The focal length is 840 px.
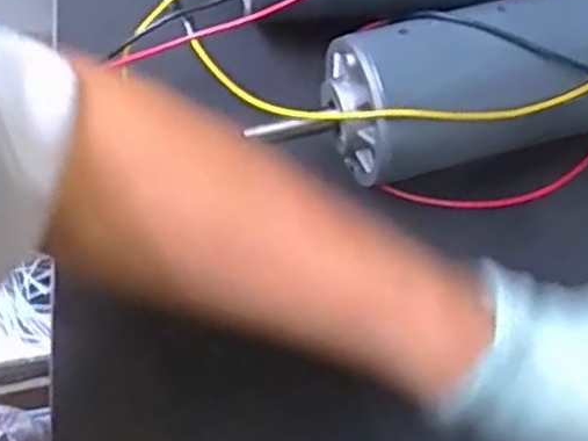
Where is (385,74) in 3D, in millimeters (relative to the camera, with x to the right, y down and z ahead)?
(42, -68, 401)

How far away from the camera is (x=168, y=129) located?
28.3 cm

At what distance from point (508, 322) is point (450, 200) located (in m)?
0.17

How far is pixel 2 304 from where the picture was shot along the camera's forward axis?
2.923 feet

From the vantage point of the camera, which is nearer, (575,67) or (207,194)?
(207,194)

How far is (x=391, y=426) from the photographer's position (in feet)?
1.27

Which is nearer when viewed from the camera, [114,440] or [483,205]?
[114,440]

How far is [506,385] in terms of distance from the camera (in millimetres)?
283

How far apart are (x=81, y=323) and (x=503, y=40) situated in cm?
24.9

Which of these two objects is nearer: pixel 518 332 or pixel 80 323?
pixel 518 332

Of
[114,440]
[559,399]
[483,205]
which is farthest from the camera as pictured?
[483,205]

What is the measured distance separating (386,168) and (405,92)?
0.131 ft

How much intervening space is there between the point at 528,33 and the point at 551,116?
0.04m

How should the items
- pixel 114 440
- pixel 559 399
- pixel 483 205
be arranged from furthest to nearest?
pixel 483 205 > pixel 114 440 > pixel 559 399

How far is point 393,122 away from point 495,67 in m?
0.06

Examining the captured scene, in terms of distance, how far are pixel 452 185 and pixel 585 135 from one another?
7.4 centimetres

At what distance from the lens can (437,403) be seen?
0.28 m

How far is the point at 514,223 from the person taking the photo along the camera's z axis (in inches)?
17.74

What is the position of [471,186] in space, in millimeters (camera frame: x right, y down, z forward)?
(92, -18, 453)

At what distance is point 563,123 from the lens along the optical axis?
0.44 metres

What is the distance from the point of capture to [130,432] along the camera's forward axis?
393 mm

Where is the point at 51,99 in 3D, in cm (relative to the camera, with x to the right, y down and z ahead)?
(-8.3, -4.2, 28.1)

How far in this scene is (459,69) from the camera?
406 mm
